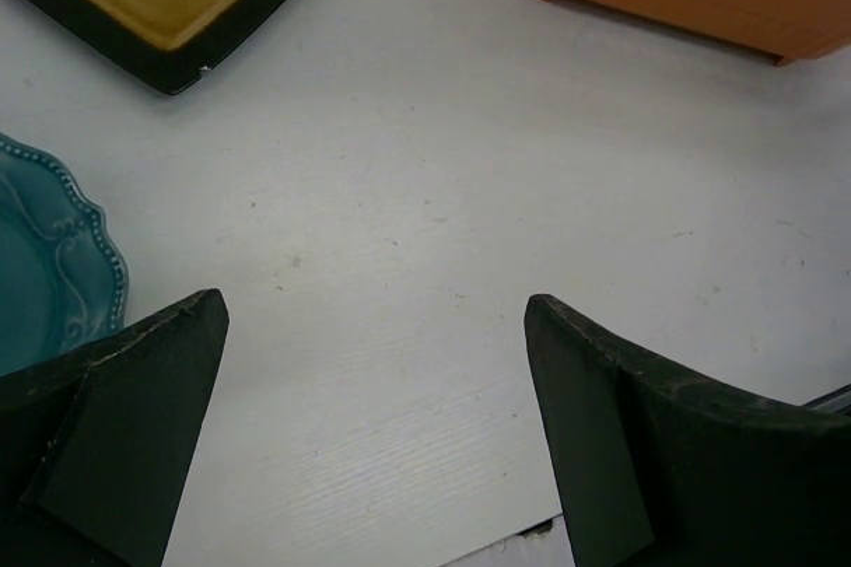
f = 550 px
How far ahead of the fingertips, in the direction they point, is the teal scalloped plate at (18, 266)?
Roughly 0.093 meters.
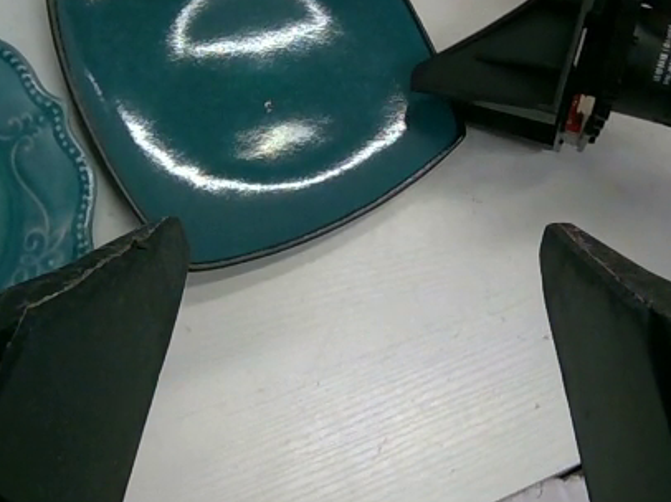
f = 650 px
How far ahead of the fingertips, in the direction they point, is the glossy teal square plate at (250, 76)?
Roughly 0.168 meters.
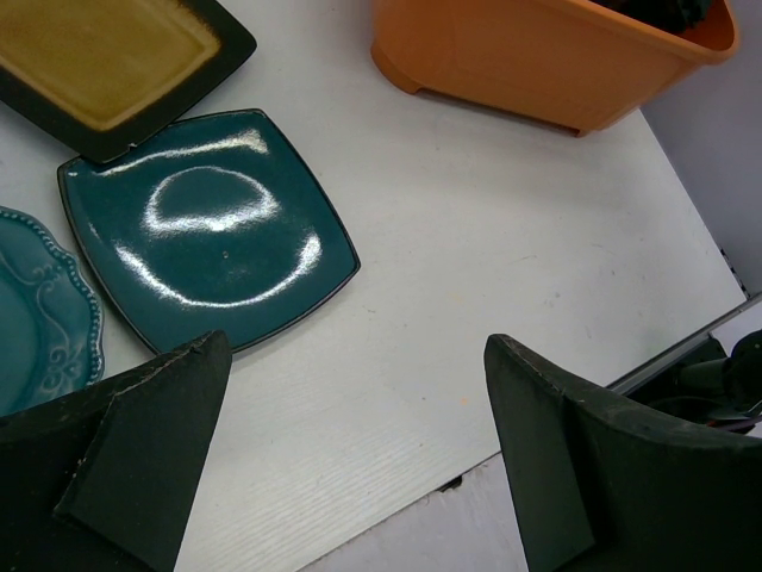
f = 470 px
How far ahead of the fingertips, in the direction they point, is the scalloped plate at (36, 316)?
Roughly 0.092 meters.
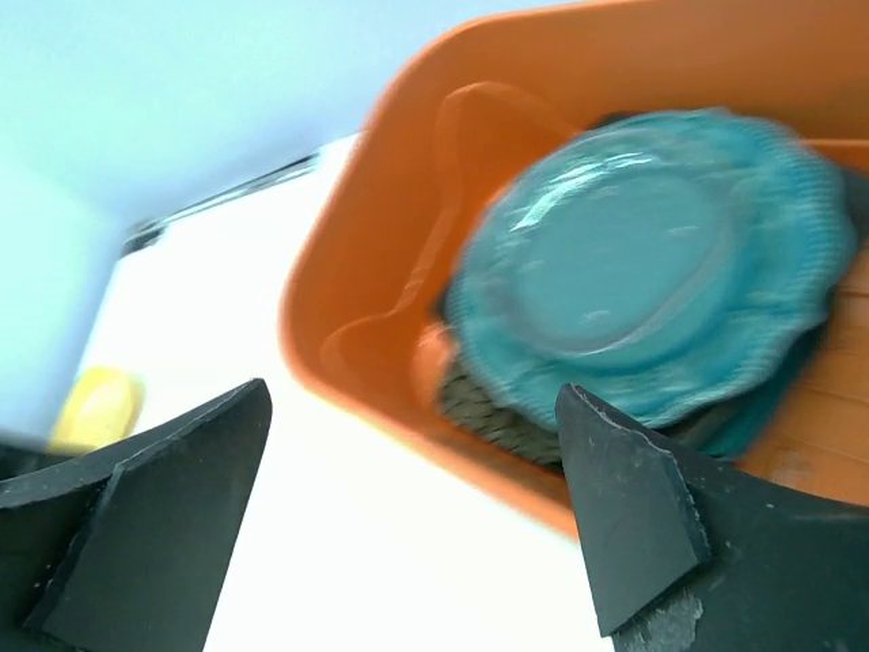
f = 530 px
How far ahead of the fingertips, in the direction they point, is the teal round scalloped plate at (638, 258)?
Roughly 0.142 meters.
